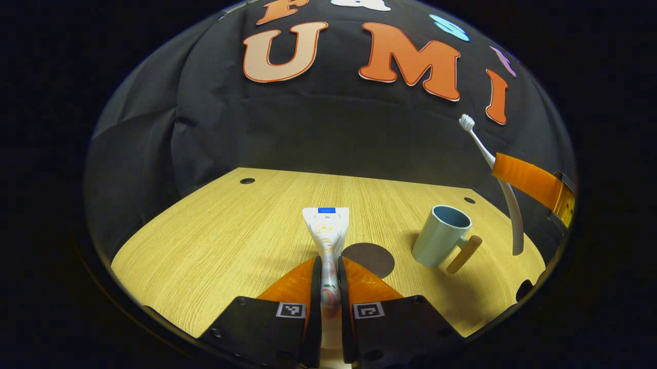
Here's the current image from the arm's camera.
Input: Taking the cup at (x=440, y=236) as the closer one, how much farther is the wooden desktop at (x=215, y=241)?
[A] 4 centimeters
[B] 9 centimeters
[C] 18 centimeters
Output: A
Input: Taking pixel (x=391, y=265) as the closer one, how much farther is pixel (x=412, y=130)?
[A] 46 centimeters
[B] 67 centimeters
[C] 21 centimeters
[D] 31 centimeters
Output: C
Input: Taking pixel (x=247, y=198) as the closer one, how much farther is pixel (x=407, y=139)?
[A] 2 centimeters
[B] 4 centimeters
[C] 1 centimeter
[D] 9 centimeters
Output: D
Input: Which is nearest the camera out of pixel (x=252, y=126) and pixel (x=230, y=266)?
[A] pixel (x=230, y=266)
[B] pixel (x=252, y=126)
Output: A
Input: How far from the wooden desktop at (x=215, y=241) is pixel (x=302, y=79)?
[A] 69 centimeters
[B] 48 centimeters
[C] 99 centimeters
Output: B
Input: What's the camera's distance to pixel (x=302, y=79)?
[A] 69 centimeters
[B] 36 centimeters
Output: B
Input: If you stretched a string from pixel (x=407, y=139) straight to the cup at (x=440, y=236), how long would it be?
[A] 38 centimeters
[B] 178 centimeters
[C] 82 centimeters
Output: A
